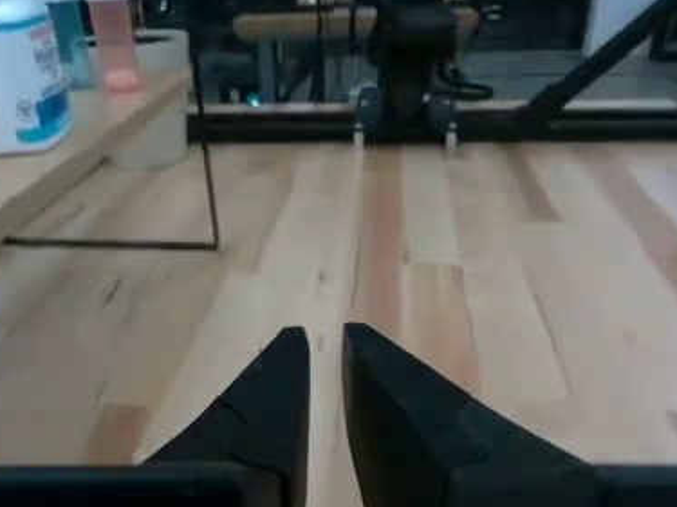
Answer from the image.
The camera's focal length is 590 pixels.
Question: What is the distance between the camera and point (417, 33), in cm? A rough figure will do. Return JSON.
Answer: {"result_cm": 66}

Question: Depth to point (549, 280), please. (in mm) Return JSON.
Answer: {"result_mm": 437}

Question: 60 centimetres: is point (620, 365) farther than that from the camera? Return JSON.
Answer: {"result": false}

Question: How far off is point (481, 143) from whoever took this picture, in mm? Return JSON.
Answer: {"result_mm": 717}

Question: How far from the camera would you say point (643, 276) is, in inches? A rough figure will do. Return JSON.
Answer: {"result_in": 17}

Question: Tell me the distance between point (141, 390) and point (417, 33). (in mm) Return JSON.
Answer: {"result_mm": 504}

